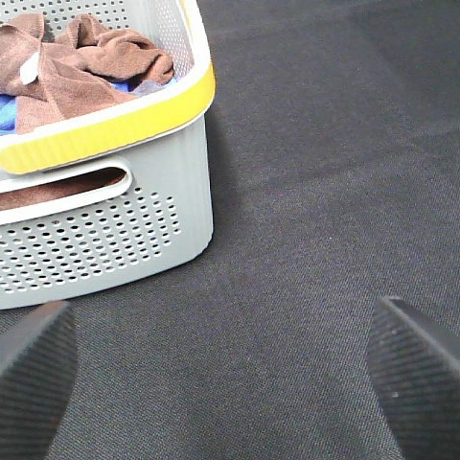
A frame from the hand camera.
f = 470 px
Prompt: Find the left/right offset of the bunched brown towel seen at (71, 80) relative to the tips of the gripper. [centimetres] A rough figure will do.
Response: left by 13 cm

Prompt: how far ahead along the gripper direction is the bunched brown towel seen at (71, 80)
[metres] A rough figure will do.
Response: approximately 0.34 m

